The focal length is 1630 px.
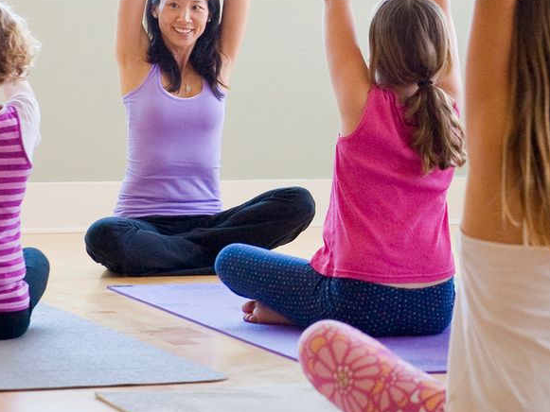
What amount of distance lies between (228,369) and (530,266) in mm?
1282

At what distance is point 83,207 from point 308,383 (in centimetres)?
305

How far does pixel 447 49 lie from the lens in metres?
3.18

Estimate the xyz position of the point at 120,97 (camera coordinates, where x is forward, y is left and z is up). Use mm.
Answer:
(6002, 562, 397)

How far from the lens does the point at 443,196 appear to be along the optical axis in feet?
11.3

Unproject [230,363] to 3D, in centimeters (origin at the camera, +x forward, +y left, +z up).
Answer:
(321, 9, -31)

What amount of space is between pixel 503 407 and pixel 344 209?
1453mm

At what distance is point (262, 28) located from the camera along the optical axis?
6.17 metres

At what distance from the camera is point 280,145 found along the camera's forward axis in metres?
6.23

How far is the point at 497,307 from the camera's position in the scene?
1.97m

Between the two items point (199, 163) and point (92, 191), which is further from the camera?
point (92, 191)

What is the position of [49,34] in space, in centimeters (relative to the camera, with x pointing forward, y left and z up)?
(592, 81, 62)

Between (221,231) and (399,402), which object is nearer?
(399,402)

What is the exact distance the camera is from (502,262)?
196cm

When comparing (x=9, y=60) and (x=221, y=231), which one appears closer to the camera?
(x=9, y=60)

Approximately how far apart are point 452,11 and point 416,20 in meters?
3.54

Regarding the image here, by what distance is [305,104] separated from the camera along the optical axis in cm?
625

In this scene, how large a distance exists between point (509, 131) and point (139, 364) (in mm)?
1369

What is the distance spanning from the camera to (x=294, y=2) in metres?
6.20

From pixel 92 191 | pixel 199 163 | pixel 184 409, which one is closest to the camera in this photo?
pixel 184 409

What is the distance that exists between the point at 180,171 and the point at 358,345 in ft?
8.38

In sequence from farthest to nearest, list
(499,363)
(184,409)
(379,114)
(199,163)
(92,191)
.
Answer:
1. (92,191)
2. (199,163)
3. (379,114)
4. (184,409)
5. (499,363)

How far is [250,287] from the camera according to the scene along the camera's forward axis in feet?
12.2
